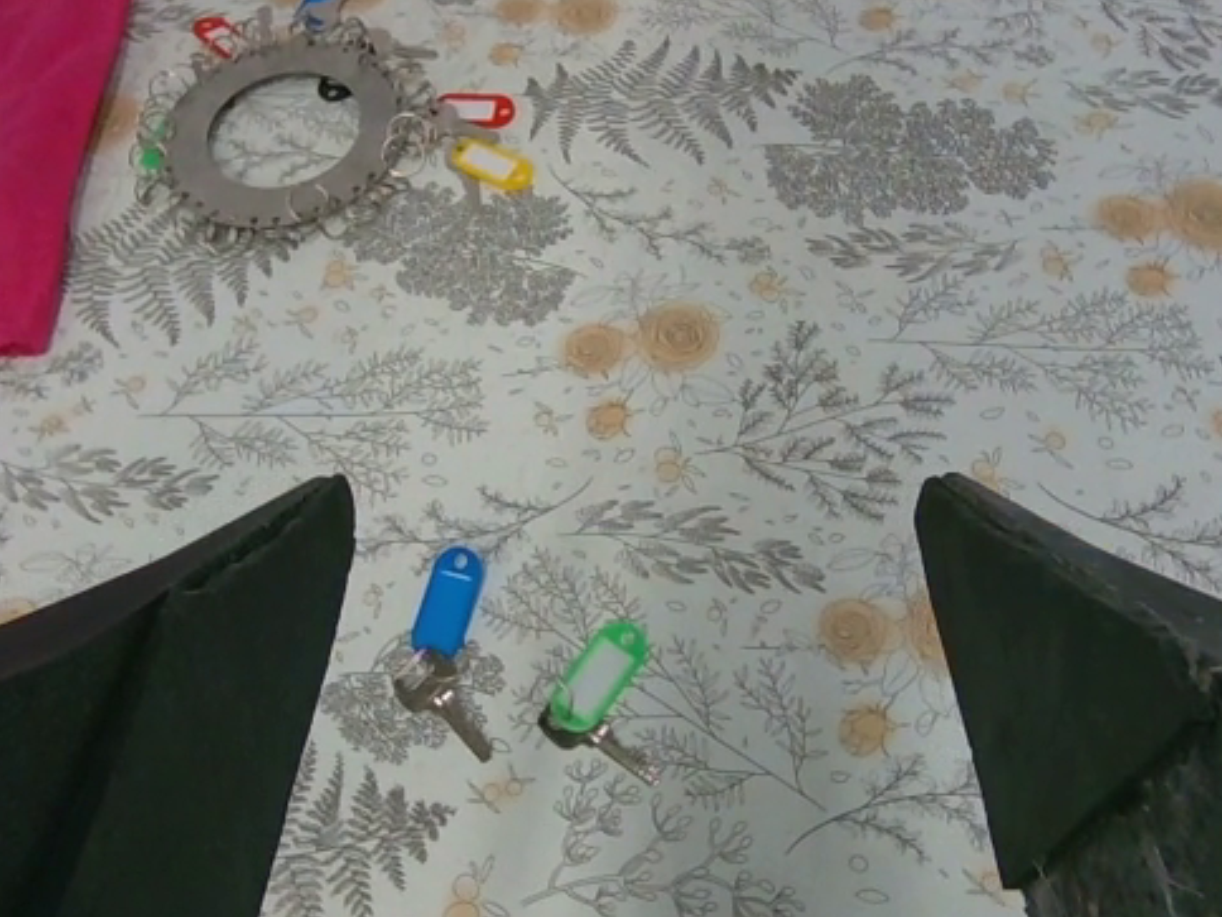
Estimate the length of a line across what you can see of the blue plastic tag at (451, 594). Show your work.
True size ≈ 4.3 cm
Edge pixels: (433, 651), (466, 550)
Apparent size = √((466 - 433)² + (651 - 550)²) = 106 px
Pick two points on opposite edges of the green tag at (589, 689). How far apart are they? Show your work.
True size ≈ 4.9 cm
Edge pixels: (563, 728), (633, 625)
Apparent size = √((633 - 563)² + (728 - 625)²) = 125 px
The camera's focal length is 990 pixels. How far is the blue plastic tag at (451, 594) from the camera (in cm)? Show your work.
Distance from the camera = focal length · true size / apparent size = 990 · 4.3 / 106 = 40.2 cm
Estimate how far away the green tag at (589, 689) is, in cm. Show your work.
Distance from the camera = focal length · true size / apparent size = 990 · 4.9 / 125 = 38.8 cm
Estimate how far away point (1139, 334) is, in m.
0.470
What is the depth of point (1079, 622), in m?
0.097
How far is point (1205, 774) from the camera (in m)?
0.075
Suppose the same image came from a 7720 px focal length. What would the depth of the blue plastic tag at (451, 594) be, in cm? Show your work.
Distance from the camera = focal length · true size / apparent size = 7720 · 4.3 / 106 = 313.2 cm
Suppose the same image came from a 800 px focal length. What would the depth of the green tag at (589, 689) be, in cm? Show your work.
Distance from the camera = focal length · true size / apparent size = 800 · 4.9 / 125 = 31.4 cm
